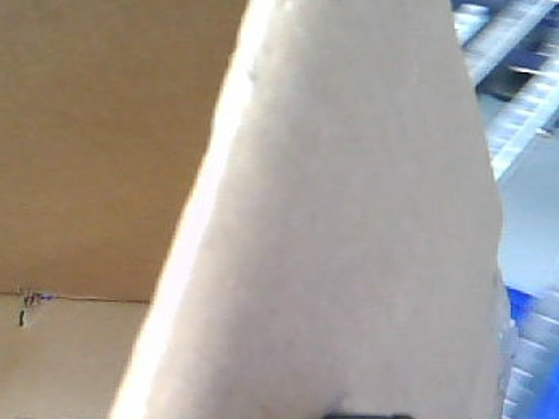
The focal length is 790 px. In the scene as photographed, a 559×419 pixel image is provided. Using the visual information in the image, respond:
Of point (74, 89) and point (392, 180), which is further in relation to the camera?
point (74, 89)

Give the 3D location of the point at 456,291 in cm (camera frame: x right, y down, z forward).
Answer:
(4.1, 1.9, 18.9)

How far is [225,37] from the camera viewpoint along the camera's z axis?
197mm

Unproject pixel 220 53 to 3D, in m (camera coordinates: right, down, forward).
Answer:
(-0.015, -0.040, 0.205)

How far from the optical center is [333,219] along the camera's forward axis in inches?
4.42

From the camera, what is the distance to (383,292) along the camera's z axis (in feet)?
0.443

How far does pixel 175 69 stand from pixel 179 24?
2.3 centimetres

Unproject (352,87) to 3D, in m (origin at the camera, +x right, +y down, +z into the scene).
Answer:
(0.010, -0.018, 0.119)

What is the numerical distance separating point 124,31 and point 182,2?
0.075ft

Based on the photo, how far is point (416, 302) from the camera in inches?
6.18

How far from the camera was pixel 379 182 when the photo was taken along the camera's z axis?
0.131 meters

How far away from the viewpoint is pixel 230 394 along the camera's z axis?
0.279 feet

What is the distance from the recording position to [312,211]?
4.17 inches

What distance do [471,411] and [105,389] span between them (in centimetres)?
19.3

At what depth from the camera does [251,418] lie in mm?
88

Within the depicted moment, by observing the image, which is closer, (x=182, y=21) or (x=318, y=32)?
(x=318, y=32)

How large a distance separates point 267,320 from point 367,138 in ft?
0.138

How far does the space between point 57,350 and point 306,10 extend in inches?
11.87

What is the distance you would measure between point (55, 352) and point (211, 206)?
0.306m

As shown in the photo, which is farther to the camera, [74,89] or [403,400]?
[74,89]

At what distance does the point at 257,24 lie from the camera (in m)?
0.107

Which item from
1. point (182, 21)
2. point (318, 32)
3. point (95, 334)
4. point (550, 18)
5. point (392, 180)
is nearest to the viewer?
point (318, 32)

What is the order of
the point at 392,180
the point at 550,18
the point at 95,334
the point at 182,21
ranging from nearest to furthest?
the point at 392,180 < the point at 182,21 < the point at 95,334 < the point at 550,18
